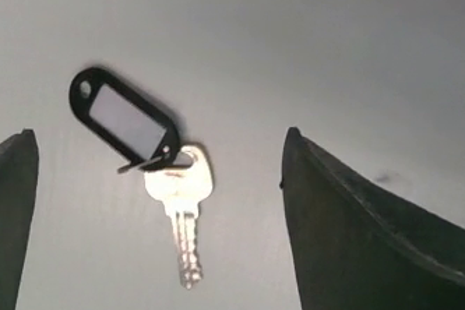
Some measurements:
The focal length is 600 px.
the black key tag actual length (centimeters):
4.6
